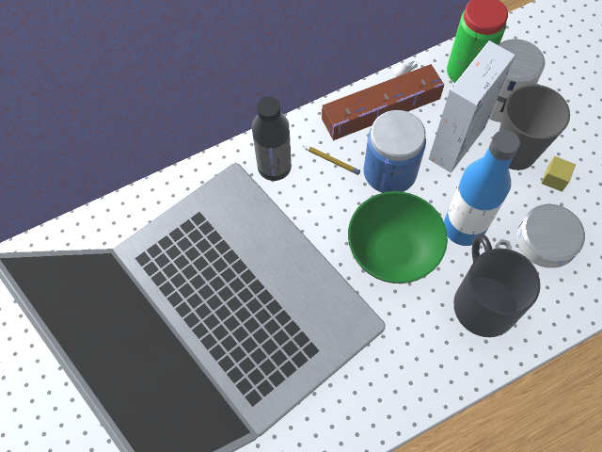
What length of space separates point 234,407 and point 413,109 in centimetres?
51.9

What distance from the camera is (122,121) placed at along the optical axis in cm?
147.1

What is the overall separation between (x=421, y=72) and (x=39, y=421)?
72.5 cm

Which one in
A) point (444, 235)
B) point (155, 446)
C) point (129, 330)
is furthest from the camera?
point (444, 235)

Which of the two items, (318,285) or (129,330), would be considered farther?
(318,285)

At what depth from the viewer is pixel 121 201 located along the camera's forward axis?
3.302 feet

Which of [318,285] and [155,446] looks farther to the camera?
[318,285]

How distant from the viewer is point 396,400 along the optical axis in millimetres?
883

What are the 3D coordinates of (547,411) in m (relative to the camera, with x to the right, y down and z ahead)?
(0.623, 0.466, 1.742)

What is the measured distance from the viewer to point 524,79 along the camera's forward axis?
95.4 cm

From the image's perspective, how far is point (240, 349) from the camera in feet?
2.953

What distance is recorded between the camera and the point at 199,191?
0.997 meters

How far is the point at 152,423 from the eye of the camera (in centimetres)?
74.7

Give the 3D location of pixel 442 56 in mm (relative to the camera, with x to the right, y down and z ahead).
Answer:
(227, -272, 1105)

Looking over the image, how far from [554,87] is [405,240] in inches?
14.16

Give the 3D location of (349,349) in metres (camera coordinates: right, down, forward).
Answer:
(0.063, 0.161, 0.899)

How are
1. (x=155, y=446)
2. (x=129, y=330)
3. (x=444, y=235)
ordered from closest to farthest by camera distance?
(x=155, y=446)
(x=129, y=330)
(x=444, y=235)

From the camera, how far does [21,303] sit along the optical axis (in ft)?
2.489

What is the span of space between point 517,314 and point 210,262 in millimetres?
408

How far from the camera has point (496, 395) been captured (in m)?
1.760

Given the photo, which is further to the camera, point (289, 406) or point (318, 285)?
point (318, 285)

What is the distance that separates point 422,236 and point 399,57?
3.153 feet

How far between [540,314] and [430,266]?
0.530 ft
